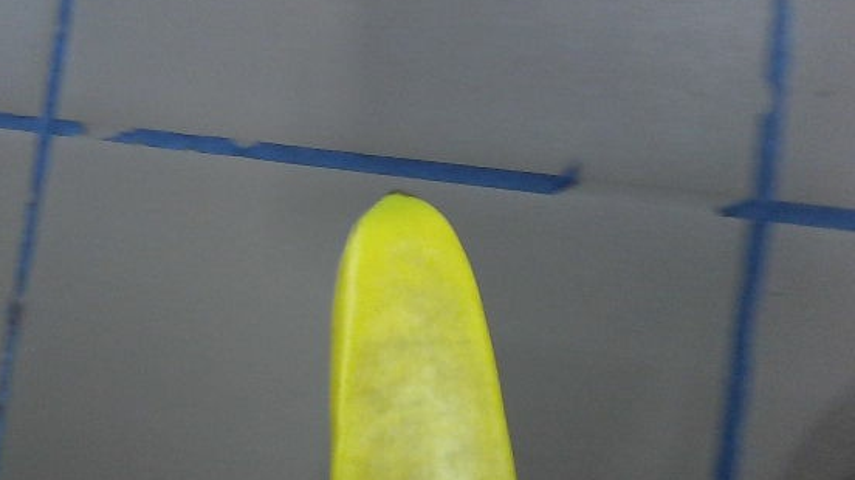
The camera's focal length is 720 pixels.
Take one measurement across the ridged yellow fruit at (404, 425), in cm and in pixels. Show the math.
Real size ≈ 3.6 cm
Edges: (332, 425), (505, 425)
Size in the image = 505 - 332 = 173 px
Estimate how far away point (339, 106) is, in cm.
39.2
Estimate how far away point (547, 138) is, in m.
0.362
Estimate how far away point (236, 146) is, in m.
0.406
